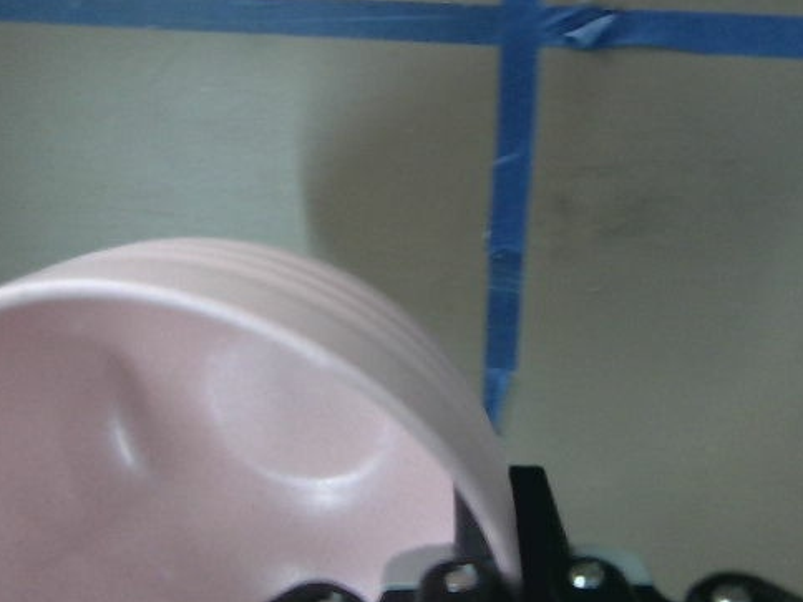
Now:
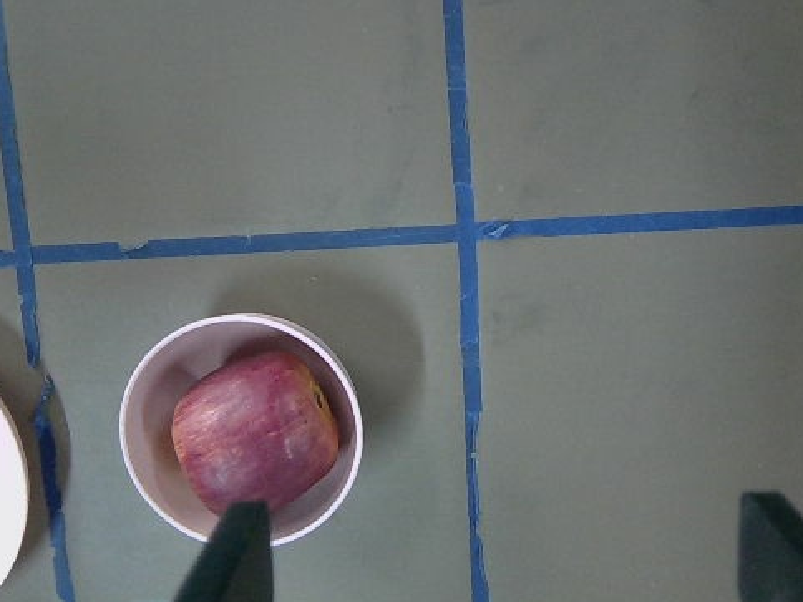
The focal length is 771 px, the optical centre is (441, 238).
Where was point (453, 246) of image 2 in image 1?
[491, 52]
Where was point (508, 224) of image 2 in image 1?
[613, 17]
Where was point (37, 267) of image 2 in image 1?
out of view
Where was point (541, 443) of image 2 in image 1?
[614, 440]
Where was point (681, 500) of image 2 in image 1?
out of view
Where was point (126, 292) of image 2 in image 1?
out of view
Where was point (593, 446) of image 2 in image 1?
[709, 459]
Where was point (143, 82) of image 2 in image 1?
out of view
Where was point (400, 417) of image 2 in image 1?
hidden
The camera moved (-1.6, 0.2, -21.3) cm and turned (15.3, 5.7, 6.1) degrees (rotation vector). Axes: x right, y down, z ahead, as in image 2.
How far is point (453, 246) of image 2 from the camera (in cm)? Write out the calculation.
Same point in image 1: (491, 52)
Lens distortion: small
Corrected for the turn = (491, 52) rotated by (-15.3, -5.7, -6.1) degrees = (405, 261)
Parallax in x = 405 - 453 = -48 px
Pixels from centre = 405 - 441 = -36 px
Depth = (focal length * move right - pixels from centre * move ahead) / parallax = (771 * (-1.6) - (-36) * (-21.3)) / (-48) = (-1233.6 - 766.8) / (-48) = -2000.4 / (-48) = 41.7 cm
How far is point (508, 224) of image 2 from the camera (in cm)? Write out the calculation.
Same point in image 1: (613, 17)
Lens distortion: small
Corrected for the turn = (613, 17) rotated by (-15.3, -5.7, -6.1) degrees = (516, 218)
Parallax in x = 516 - 508 = 8 px, too small to triangulate
Depth: about 40.8 cm
